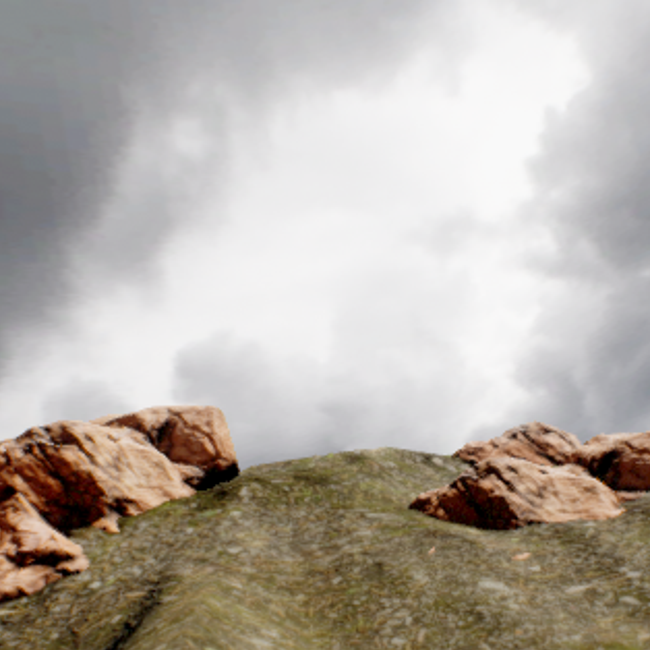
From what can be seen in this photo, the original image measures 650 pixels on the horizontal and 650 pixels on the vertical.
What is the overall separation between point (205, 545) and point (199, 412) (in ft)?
82.5

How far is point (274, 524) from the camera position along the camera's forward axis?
2261 inches

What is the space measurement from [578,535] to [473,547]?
7.71 meters

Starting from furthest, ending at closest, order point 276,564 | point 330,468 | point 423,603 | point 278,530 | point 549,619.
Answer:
point 330,468 > point 278,530 > point 276,564 > point 423,603 > point 549,619

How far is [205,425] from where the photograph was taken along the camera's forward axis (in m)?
75.2

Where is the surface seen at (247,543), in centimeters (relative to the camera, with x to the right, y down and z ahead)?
(-607, 1778, 5228)

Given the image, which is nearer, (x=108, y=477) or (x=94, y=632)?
(x=94, y=632)

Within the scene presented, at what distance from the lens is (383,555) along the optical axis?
45.3m

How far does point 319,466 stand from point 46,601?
31.0 meters

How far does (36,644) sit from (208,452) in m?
32.1

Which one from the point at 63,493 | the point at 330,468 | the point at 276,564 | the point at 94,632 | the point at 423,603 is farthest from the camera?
the point at 330,468

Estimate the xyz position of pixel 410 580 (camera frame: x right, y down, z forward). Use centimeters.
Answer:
(541, 1634, 3962)

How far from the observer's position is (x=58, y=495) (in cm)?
6152

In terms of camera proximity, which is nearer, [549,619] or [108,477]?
[549,619]

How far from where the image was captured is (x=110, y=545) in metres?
56.5

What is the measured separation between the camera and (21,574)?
52068 millimetres

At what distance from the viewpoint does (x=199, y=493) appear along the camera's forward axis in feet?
221

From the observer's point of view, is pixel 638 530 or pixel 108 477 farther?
pixel 108 477

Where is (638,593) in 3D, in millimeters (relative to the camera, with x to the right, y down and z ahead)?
(17451, 15020, 33062)

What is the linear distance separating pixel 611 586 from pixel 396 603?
41.6ft

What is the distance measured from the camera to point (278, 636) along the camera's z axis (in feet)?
109

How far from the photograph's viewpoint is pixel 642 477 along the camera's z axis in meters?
51.5

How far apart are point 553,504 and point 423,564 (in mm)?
15041
